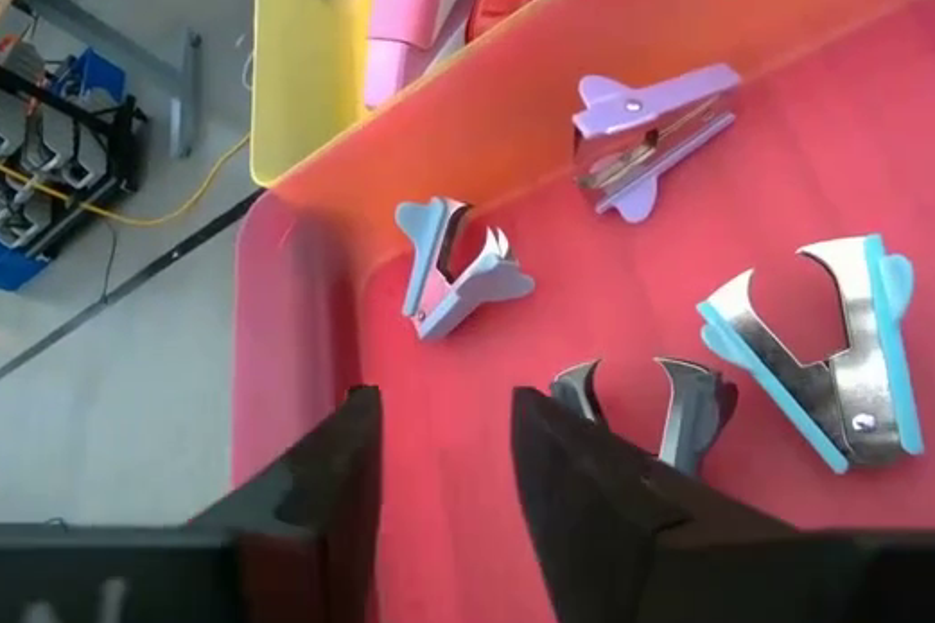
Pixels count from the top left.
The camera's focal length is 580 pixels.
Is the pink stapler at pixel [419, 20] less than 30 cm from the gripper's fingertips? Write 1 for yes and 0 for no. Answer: 1
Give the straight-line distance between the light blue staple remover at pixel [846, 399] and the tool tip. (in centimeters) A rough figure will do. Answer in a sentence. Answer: The Euclidean distance from the gripper fingertips to the light blue staple remover at pixel [846, 399] is 10 cm.
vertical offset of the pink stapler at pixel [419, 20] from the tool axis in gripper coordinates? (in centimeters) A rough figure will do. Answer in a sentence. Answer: For the arm to point straight at the pink stapler at pixel [419, 20], its up/down shift in gripper coordinates is 9 cm up.
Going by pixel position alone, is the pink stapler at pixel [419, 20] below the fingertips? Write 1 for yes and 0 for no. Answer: 0.
